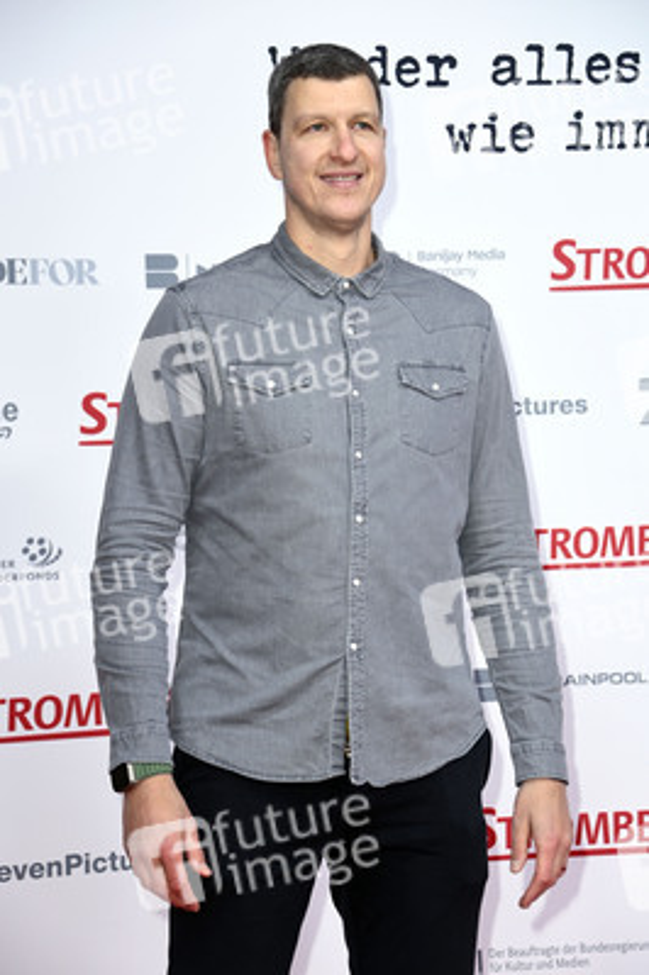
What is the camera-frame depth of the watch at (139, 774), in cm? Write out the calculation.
Opposite edges: (112, 789), (171, 763)
True span parallel to the image plane ≈ 8.9 cm
Span in pixels = √((171 − 112)² + (789 − 763)²) = 64 px
Focal length ≈ 2500 px
Depth = focal length × true span / span in pixels = 2500 × 8.9 / 64 = 347.7 cm
